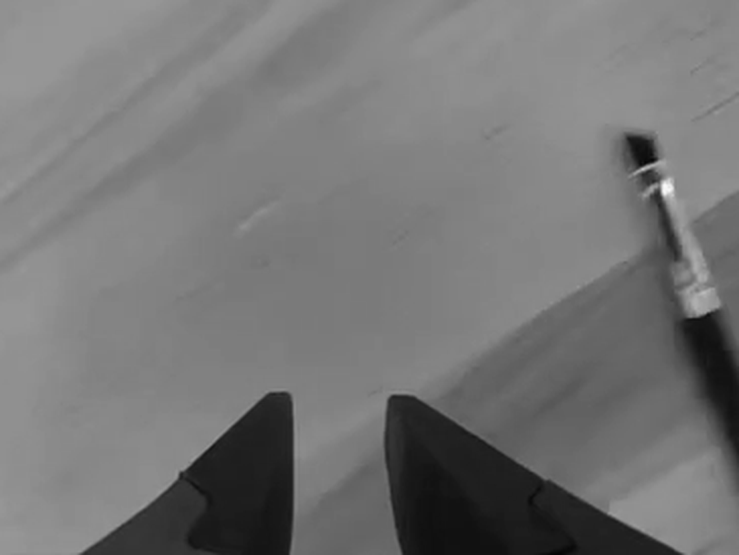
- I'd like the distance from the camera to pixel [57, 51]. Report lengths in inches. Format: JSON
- {"answer_in": 4.5}
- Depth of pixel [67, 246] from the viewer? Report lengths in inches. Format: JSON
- {"answer_in": 4.8}
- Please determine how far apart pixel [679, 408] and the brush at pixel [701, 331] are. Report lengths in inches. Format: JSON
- {"answer_in": 0.6}
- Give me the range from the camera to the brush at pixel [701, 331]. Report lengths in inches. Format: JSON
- {"answer_in": 5.4}
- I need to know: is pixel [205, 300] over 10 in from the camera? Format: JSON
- {"answer": false}
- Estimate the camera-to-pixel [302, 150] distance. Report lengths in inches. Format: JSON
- {"answer_in": 4.8}
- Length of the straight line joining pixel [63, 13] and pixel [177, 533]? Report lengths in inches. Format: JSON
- {"answer_in": 3.9}
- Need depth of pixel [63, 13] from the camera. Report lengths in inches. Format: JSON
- {"answer_in": 4.5}
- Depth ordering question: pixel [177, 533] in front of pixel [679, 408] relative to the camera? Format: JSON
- {"answer": true}
